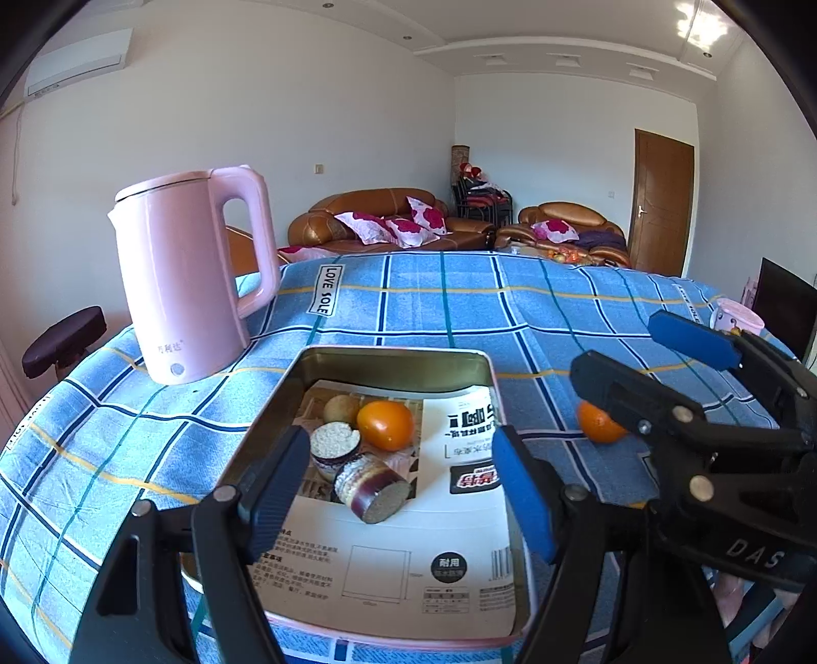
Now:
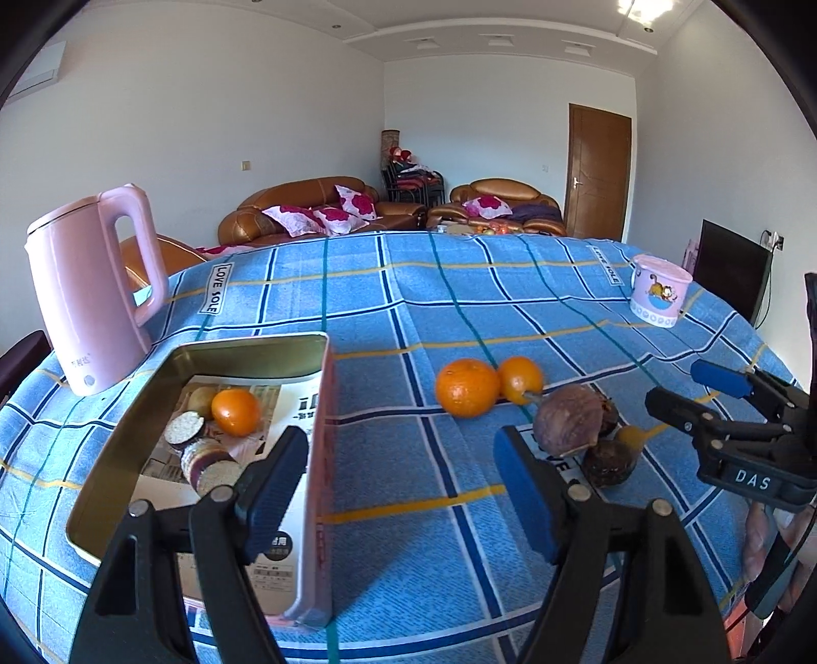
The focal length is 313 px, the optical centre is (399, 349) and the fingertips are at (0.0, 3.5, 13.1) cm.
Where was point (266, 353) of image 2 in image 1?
[412, 365]
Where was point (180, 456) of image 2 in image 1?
[331, 473]
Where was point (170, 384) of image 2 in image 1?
[297, 387]
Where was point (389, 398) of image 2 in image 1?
[534, 421]
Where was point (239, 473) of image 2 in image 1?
[406, 493]
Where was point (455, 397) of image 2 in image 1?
[601, 423]
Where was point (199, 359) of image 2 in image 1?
[329, 363]
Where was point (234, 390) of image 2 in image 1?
[383, 401]
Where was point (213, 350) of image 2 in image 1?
[353, 356]
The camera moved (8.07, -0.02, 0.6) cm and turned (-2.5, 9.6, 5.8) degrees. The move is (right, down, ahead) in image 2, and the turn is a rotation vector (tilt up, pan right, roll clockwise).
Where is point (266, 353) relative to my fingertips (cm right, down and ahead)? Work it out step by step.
In image 1: (412, 365)
Lens distortion: too large to triangulate
Depth by eye ≈ 24.2 cm
Right of the camera ≈ -10.9 cm
Down from the camera ≈ 0.3 cm
From the fingertips = (right, down, depth) − fingertips = (-10.9, 0.3, 24.2) − (0.0, 3.5, 13.1) = (-10.9, -3.2, 11.1) cm
Would closing now pinch that exact spot? no
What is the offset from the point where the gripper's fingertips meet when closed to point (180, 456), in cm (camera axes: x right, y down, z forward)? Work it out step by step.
In image 1: (331, 473)
Lens distortion: too large to triangulate
Depth by eye ≈ 16.2 cm
Right of the camera ≈ -14.6 cm
Down from the camera ≈ 7.2 cm
From the fingertips = (right, down, depth) − fingertips = (-14.6, 7.2, 16.2) − (0.0, 3.5, 13.1) = (-14.6, 3.7, 3.1) cm
Would closing now pinch that exact spot? no
